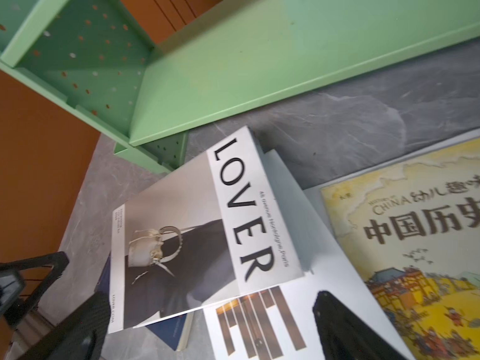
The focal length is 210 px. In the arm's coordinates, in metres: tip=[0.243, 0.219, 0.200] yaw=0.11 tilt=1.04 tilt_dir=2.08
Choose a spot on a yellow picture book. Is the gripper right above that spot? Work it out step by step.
Yellow picture book: at (437, 260)
Where the gripper would land: (298, 299)
Error right in the picture ≈ 0.120 m
Error up in the picture ≈ 0.031 m
Picture right, in the arm's axes = (cos(yaw), sin(yaw)) = (cos(0.11), sin(0.11)) = (0.994, 0.110)
Picture up, in the arm's axes = (-sin(yaw), cos(yaw)) = (-0.110, 0.994)
Move = error right · picture right + error up · picture up = 0.120 · (0.994, 0.110) + 0.031 · (-0.110, 0.994) = (0.116, 0.044) m
New position = tip + move = (0.243, 0.219) + (0.116, 0.044) = (0.359, 0.263) m
Length of the move = √(0.116² + 0.044²) = 0.124 m
Lined up (within 0.02 m)? 0.124 ≥ 0.02, so no
